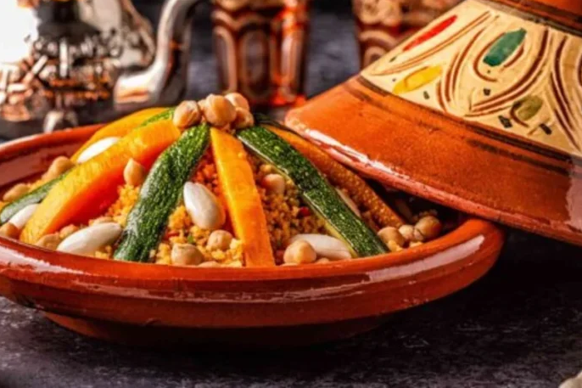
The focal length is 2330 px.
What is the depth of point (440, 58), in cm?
112.3
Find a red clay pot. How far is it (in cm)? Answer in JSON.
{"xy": [181, 287], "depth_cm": 97.1}
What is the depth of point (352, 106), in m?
1.123
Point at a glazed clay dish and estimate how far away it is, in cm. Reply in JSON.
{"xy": [195, 232], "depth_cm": 102.0}
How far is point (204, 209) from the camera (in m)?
1.021
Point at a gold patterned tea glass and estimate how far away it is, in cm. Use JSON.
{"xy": [263, 11], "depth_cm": 149.9}
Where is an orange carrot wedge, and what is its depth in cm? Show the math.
Pixel: (97, 181)
Opposite edges: (20, 238), (171, 124)
Apparent span = √((171 − 20)² + (238 − 124)²) = 189 px
Actual span ≈ 8.5 cm
Distance = focal length × actual span / apparent span = 2330 × 8.5 / 189 = 104.8 cm
